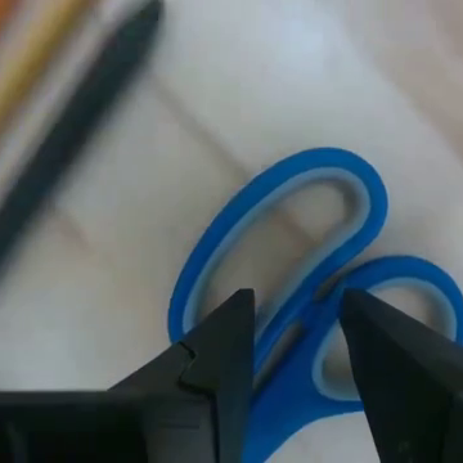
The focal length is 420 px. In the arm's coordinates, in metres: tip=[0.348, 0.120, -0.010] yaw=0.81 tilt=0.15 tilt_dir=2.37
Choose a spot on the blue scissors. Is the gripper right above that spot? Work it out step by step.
Blue scissors: pixel (296, 398)
Spot straight below the gripper: (301, 304)
Error right in the picture ~ -0.001 m
Error up in the picture ~ -0.026 m
Picture right, in the arm's axes = (cos(yaw), sin(yaw)) = (cos(0.81), sin(0.81)) = (0.689, 0.724)
Picture up, in the arm's axes = (-sin(yaw), cos(yaw)) = (-0.724, 0.689)
Move = error right * picture right + error up * picture up = -0.001 * (0.689, 0.724) + (-0.026) * (-0.724, 0.689) = (0.018, -0.019) m
New position = tip + move = (0.348, 0.120) + (0.018, -0.019) = (0.366, 0.101) m
Length of the move = sqrt(0.018**2 + (-0.019)**2) = 0.026 m
Lined up (within 0.02 m)? 0.026 >= 0.02, so no
